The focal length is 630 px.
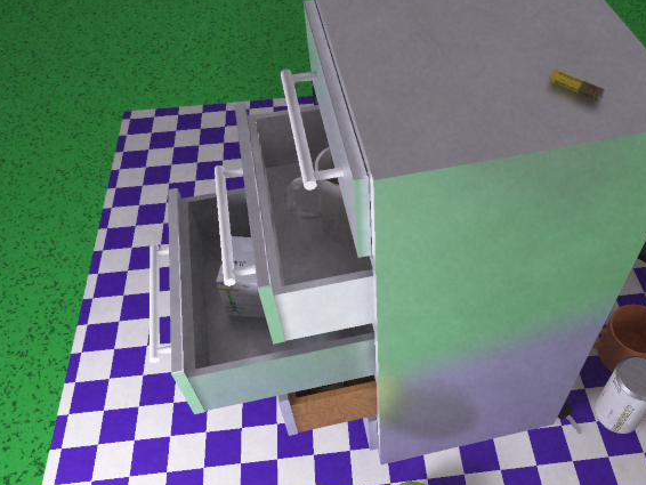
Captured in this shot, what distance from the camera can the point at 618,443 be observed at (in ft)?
2.971

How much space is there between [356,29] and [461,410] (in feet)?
1.654

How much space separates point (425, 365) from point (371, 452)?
29.0cm

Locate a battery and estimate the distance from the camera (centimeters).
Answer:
(576, 85), 49.2 centimeters

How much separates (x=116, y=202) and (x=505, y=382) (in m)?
0.846

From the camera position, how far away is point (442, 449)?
0.919m

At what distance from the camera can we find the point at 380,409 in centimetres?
76.9

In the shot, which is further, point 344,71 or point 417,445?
point 417,445

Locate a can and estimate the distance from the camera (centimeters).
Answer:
(629, 394), 82.7 centimeters

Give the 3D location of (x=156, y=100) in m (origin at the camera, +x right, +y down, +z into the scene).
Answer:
(-0.658, -0.564, 2.560)

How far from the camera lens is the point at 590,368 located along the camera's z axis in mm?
981

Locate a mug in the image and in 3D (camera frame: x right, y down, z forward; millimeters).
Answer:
(634, 333), at (508, 150, 1005)

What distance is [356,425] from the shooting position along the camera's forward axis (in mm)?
960

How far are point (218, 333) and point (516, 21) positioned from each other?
493mm

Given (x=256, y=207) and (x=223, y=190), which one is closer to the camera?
(x=256, y=207)

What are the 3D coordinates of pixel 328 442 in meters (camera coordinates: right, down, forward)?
(0.008, 0.294, 0.948)

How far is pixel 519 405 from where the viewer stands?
0.847 metres

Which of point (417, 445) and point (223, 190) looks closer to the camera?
point (223, 190)

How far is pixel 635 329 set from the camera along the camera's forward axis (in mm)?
999

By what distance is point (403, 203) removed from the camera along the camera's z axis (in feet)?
1.577
